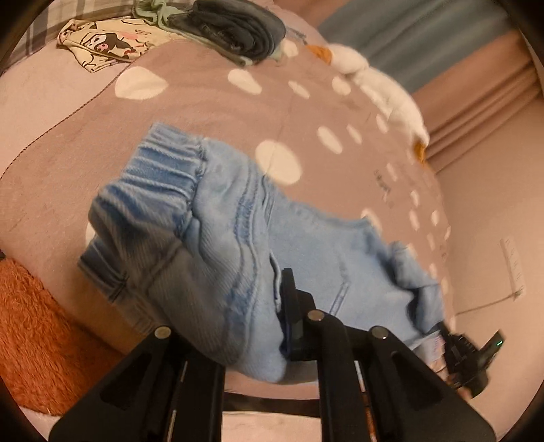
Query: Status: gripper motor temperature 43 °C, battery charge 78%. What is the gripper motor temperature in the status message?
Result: 43 °C
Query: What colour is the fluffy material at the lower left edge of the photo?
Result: The fluffy material is a rusty orange-brown.
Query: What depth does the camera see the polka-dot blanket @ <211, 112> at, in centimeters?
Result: 21.7 centimeters.
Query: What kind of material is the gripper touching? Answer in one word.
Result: Fabric
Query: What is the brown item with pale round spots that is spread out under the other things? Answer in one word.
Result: Blanket
